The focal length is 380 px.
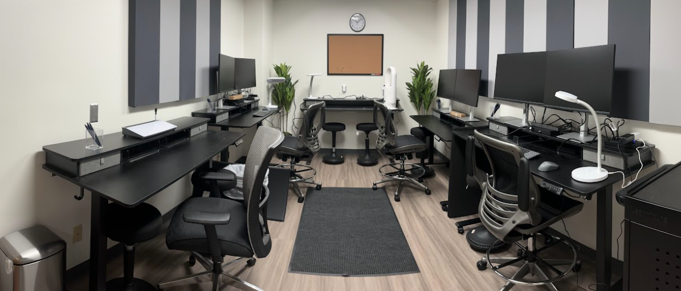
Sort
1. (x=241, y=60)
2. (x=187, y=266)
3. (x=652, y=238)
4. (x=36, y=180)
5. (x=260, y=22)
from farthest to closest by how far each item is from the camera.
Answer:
(x=260, y=22) > (x=241, y=60) > (x=187, y=266) > (x=36, y=180) > (x=652, y=238)

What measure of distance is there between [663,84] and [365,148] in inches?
162

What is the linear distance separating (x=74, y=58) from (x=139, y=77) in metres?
0.55

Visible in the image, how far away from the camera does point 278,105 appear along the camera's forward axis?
573cm

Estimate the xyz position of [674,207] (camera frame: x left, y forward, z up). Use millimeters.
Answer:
(-1254, 1364, -232)

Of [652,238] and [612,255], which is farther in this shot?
[612,255]

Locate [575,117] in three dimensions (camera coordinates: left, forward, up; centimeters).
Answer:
(-170, 264, 20)

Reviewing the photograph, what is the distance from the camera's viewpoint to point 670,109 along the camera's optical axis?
1.96 metres

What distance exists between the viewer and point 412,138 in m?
4.28

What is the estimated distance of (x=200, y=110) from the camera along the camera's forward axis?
153 inches

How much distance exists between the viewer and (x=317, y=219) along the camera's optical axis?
3290mm

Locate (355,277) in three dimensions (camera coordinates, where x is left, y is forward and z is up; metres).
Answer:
(-0.10, 2.30, -0.81)

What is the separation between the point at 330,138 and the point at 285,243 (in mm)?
3383

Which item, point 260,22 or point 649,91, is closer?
point 649,91

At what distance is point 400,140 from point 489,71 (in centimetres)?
120

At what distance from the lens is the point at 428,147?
4661 millimetres

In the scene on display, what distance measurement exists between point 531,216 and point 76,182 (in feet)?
7.28

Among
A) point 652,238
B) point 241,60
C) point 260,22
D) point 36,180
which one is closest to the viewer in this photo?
point 652,238

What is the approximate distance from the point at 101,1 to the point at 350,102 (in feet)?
12.0

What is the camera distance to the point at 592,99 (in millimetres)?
2204

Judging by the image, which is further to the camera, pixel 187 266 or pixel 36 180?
pixel 187 266

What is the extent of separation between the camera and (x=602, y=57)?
2138 millimetres

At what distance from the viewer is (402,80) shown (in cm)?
583
